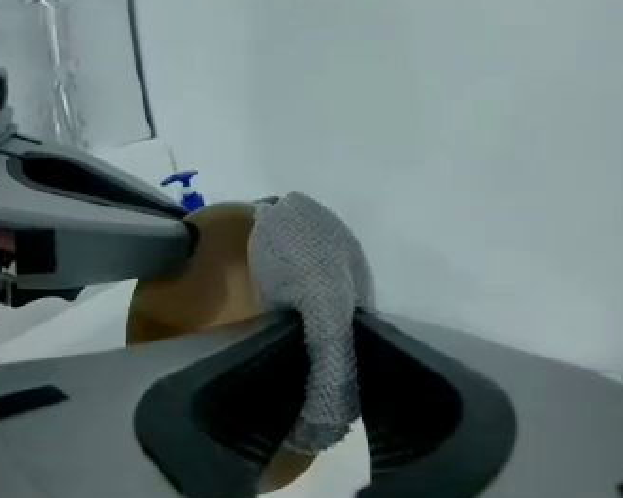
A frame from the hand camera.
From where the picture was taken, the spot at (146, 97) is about 555 millimetres away.
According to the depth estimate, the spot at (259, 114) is 348 millimetres from the camera.
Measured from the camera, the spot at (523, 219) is 205 millimetres away.
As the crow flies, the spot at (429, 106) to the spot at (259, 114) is 232 millimetres.
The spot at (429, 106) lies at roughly 209 millimetres from the camera.
